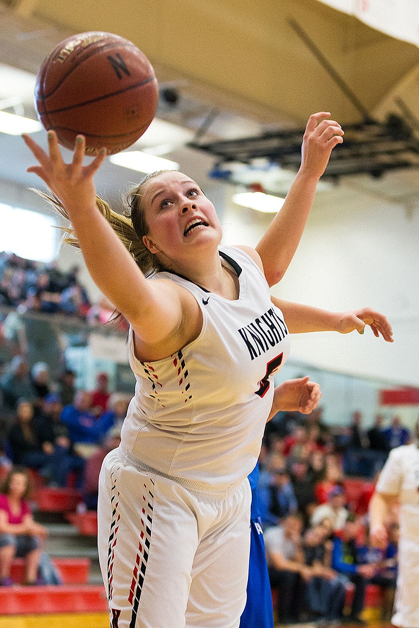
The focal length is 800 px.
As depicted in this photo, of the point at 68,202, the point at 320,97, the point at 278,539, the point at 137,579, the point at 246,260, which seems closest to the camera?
the point at 68,202

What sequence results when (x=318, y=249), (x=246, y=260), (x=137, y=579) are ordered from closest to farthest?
(x=137, y=579)
(x=246, y=260)
(x=318, y=249)

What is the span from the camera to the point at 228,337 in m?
2.46

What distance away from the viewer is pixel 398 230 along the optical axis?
682 inches

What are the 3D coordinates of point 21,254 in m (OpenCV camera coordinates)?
(-4.51, -1.43, 19.09)

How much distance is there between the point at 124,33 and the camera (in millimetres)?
10531

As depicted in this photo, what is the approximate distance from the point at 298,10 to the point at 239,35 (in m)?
1.13

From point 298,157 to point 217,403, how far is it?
484 inches

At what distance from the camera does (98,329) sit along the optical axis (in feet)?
40.1

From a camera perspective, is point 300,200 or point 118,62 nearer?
point 118,62

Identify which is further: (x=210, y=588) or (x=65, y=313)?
(x=65, y=313)

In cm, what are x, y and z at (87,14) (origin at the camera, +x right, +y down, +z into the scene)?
(-157, -386, 1024)

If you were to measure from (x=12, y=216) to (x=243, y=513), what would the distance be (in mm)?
17884

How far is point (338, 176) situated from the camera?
49.9 feet

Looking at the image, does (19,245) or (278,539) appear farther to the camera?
(19,245)

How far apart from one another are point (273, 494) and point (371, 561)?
6.06 feet

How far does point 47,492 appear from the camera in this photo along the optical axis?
9.91 meters

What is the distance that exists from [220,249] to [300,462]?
9543mm

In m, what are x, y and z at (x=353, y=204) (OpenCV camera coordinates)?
(3.22, -2.46, 17.81)

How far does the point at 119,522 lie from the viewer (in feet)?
8.39

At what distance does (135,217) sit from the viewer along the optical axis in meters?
2.79

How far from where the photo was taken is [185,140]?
15141mm

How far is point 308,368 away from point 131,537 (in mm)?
13079
